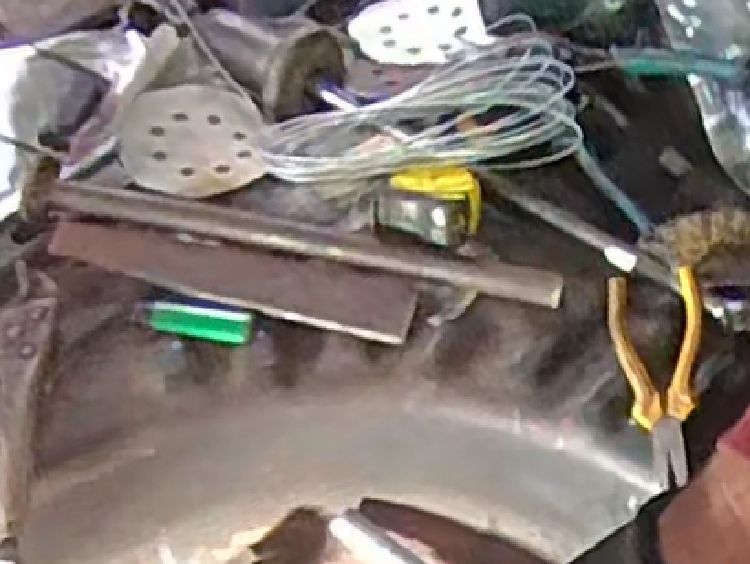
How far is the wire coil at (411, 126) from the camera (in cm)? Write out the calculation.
Edge pixels: (267, 175), (560, 48)
Real size ≈ 22.8 cm
Apparent size = √((560 - 267)² + (175 - 48)²) = 319 px
Focal length ≈ 1180 px
Distance = focal length × real size / apparent size = 1180 × 22.8 / 319 = 84.3 cm
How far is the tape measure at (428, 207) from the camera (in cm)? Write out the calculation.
Edge pixels: (374, 207), (482, 207)
Real size ≈ 7.4 cm
Apparent size = 482 - 374 = 108 px
Distance = focal length × real size / apparent size = 1180 × 7.4 / 108 = 80.9 cm
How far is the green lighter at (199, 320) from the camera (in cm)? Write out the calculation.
Edge pixels: (143, 313), (254, 331)
Real size ≈ 7.3 cm
Apparent size = √((254 - 143)² + (331 - 313)²) = 112 px
Distance = focal length × real size / apparent size = 1180 × 7.3 / 112 = 76.9 cm
